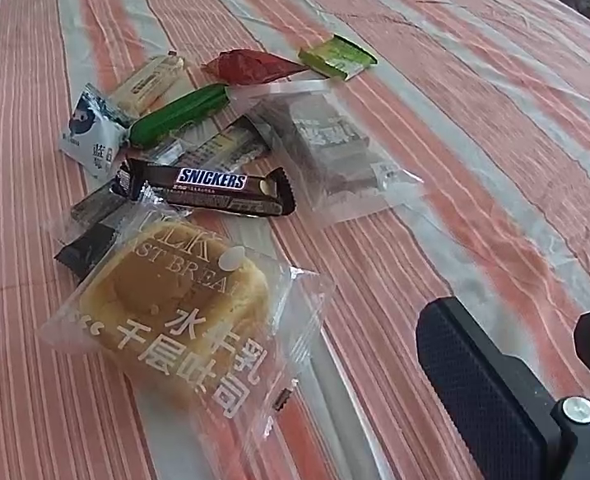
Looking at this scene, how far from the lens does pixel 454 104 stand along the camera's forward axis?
0.427 metres

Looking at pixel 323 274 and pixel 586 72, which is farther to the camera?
pixel 586 72

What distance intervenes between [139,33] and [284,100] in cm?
21.4

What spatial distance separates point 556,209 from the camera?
34.9 centimetres

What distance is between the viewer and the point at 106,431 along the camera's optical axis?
22.2cm

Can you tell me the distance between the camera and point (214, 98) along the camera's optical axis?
0.375m

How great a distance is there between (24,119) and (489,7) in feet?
1.900

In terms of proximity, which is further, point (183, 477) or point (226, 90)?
point (226, 90)

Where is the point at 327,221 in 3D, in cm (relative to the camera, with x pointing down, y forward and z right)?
(-1.1, 32.6, 2.1)

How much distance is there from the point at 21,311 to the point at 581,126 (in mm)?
486

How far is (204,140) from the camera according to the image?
36.8 centimetres

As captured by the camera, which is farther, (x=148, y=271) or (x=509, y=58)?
(x=509, y=58)

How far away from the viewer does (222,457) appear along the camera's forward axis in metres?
0.221

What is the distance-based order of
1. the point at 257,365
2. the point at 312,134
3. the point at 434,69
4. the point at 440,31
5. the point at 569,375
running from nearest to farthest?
the point at 257,365 < the point at 569,375 < the point at 312,134 < the point at 434,69 < the point at 440,31

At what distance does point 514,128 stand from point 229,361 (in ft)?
1.107

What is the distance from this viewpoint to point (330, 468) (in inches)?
8.85

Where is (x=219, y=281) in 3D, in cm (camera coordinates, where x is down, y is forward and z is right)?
(1.9, 22.8, -3.4)

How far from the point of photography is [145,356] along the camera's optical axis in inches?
7.88

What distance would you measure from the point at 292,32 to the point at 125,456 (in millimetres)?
424

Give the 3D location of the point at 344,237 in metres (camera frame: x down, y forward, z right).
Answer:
(-0.001, 0.319, 0.031)

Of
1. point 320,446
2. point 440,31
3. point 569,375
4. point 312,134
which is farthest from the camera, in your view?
point 440,31

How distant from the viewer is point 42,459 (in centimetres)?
20.6

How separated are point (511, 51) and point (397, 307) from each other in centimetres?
38.0
